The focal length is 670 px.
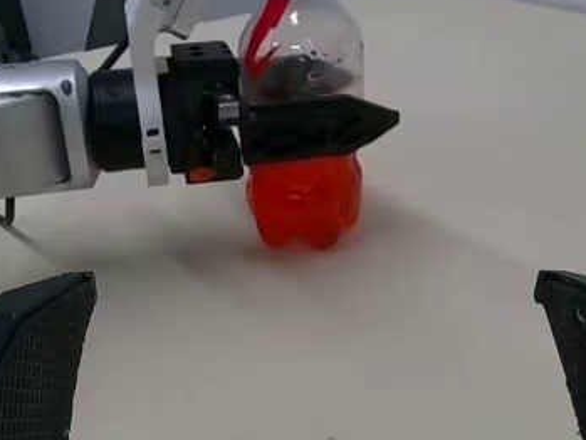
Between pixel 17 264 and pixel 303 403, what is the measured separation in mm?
186

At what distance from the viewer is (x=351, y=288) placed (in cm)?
32.5

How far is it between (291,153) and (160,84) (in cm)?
6.9

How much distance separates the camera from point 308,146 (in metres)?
0.315

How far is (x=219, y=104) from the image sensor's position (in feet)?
1.002

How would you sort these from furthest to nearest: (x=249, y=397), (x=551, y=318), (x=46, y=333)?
(x=249, y=397) > (x=551, y=318) > (x=46, y=333)

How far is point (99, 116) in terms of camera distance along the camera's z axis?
0.302 metres

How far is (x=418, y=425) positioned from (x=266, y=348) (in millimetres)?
74

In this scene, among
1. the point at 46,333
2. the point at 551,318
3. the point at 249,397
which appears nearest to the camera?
the point at 46,333

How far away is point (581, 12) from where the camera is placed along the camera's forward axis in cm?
77.6

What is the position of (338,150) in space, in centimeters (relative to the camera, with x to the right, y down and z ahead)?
(2.1, -3.3, 32.0)

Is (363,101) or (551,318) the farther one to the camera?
(363,101)

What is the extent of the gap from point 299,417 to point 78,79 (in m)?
0.177

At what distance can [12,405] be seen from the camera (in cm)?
6.9

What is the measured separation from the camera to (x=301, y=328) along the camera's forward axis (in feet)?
0.984

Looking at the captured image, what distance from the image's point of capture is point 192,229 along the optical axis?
0.377 metres

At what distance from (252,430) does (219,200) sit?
0.606ft

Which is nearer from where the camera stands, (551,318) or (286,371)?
(551,318)

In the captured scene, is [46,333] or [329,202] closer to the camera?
[46,333]

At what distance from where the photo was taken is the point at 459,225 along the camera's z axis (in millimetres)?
370

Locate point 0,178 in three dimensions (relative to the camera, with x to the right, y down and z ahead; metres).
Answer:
(-0.131, -0.018, 0.286)

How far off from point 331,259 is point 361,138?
65 mm

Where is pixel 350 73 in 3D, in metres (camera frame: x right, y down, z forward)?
(0.026, -0.067, 0.307)
